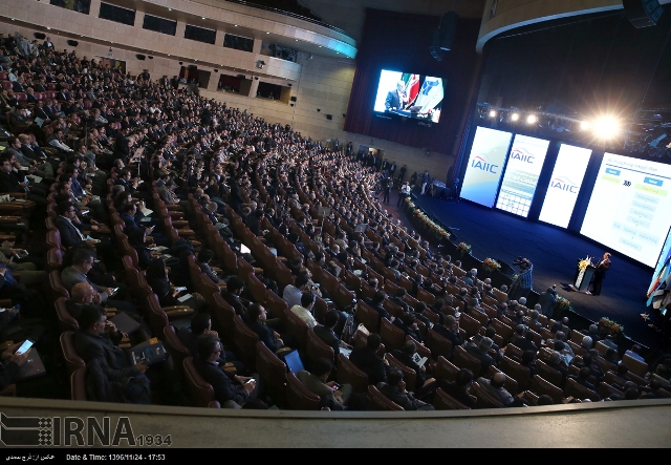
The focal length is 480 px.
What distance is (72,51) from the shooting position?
1931cm

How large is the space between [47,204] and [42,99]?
23.4 ft

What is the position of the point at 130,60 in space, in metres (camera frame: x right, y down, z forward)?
(-9.77, -8.20, 22.69)

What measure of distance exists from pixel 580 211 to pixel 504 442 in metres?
15.3

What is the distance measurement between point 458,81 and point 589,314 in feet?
52.5

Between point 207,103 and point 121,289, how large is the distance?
702 inches

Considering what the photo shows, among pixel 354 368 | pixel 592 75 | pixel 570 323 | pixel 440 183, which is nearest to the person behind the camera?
pixel 354 368

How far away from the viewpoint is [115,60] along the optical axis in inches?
879

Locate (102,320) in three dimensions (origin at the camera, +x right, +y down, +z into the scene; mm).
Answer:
(-1582, 597, 3227)

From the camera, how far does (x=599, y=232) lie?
45.2 ft

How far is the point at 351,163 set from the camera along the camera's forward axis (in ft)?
67.1

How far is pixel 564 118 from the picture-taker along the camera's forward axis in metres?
13.4

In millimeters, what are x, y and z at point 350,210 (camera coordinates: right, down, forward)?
(391, -567, 12250)

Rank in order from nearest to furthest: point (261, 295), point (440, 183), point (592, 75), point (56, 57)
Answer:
1. point (261, 295)
2. point (592, 75)
3. point (56, 57)
4. point (440, 183)

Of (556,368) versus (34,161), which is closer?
(556,368)

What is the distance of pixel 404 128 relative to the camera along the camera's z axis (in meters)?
24.8

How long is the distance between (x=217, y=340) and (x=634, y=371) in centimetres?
661

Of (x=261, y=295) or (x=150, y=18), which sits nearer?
(x=261, y=295)

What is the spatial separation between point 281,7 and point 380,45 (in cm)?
562

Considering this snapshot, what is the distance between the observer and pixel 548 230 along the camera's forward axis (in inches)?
617

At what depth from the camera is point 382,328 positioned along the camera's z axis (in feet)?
18.7

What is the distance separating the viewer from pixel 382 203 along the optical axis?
19344mm
